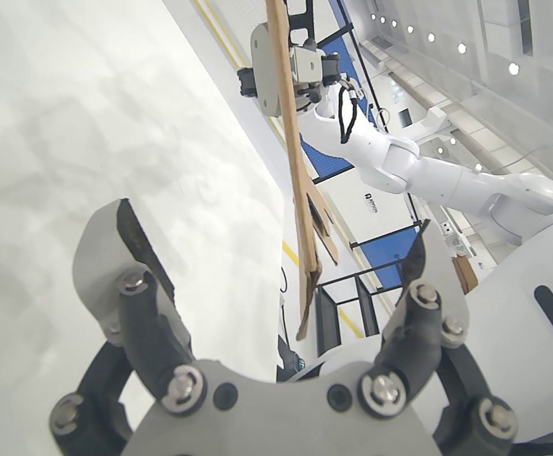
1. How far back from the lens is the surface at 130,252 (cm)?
8.6 cm, roughly.
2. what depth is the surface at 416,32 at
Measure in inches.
The depth is 206.2 in.
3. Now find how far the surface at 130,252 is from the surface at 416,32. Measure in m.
Estimated: 7.321 m.
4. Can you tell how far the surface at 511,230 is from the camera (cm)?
That's 50.6 cm.
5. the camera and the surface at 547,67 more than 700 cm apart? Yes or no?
no
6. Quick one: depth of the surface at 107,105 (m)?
It's 0.302 m away.
